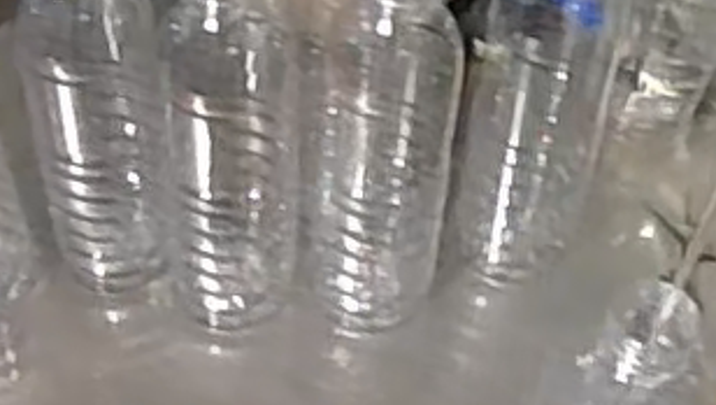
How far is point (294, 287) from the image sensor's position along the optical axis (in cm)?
67.2

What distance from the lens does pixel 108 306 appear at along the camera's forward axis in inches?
26.93

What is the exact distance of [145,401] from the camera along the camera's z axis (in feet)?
2.24

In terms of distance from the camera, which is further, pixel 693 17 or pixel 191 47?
pixel 693 17

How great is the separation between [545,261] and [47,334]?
0.26m

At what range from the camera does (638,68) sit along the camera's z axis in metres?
0.71

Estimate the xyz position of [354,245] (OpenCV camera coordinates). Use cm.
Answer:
(-0.2, 2.0, 63.0)

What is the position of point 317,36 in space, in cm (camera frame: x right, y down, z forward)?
(-1.8, -7.4, 59.7)

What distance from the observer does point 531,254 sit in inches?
27.08

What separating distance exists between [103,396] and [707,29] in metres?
0.38

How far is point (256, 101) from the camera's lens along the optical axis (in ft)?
1.93

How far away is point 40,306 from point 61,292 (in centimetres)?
1.3

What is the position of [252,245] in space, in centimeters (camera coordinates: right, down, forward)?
(-5.2, 2.1, 65.9)

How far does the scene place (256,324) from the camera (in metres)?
0.67

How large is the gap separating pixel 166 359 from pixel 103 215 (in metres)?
0.09

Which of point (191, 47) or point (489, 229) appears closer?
point (191, 47)

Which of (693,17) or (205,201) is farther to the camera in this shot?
(693,17)

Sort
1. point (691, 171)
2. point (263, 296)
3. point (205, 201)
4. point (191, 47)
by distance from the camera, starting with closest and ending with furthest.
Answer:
point (191, 47)
point (205, 201)
point (263, 296)
point (691, 171)

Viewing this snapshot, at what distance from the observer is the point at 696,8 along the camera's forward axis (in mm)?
712

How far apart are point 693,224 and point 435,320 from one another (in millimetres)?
154

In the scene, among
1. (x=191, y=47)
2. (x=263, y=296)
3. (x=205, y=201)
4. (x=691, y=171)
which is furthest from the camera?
(x=691, y=171)

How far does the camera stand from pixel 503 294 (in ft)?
2.33

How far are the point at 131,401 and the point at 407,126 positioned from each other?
0.21m
